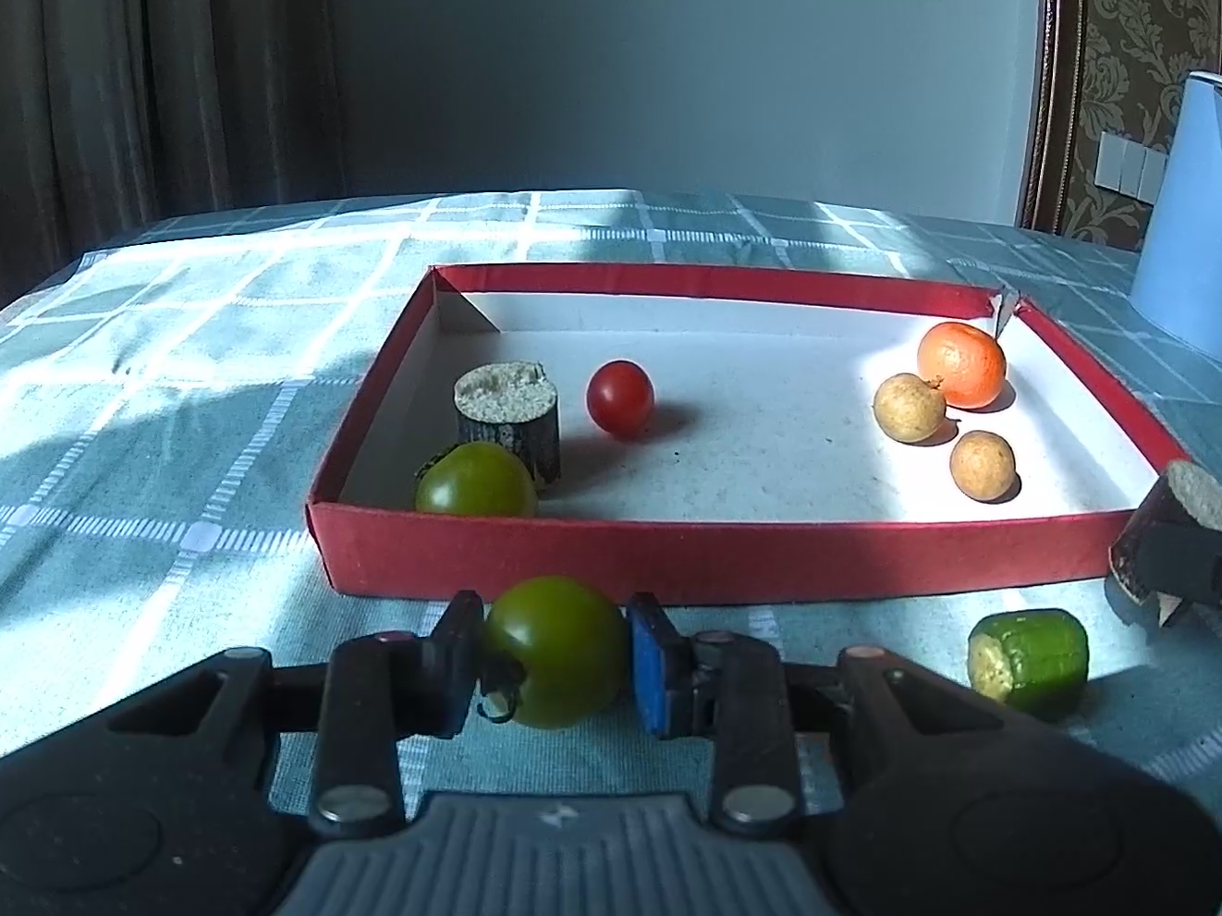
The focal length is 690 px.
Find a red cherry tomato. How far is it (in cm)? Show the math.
Pixel: (620, 393)
Edges: (600, 427), (640, 368)
Size in pixels = √((640 - 600)² + (427 - 368)²) = 71 px
True size ≈ 2.6 cm
Distance = focal length · true size / size in pixels = 690 · 2.6 / 71 = 25.3 cm
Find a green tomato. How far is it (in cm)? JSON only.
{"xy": [564, 630], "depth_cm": 13.3}
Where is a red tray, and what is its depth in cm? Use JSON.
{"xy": [763, 484], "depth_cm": 23.6}
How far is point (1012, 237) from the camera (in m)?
0.583
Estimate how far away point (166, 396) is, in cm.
28.9
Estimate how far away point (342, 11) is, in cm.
107.4
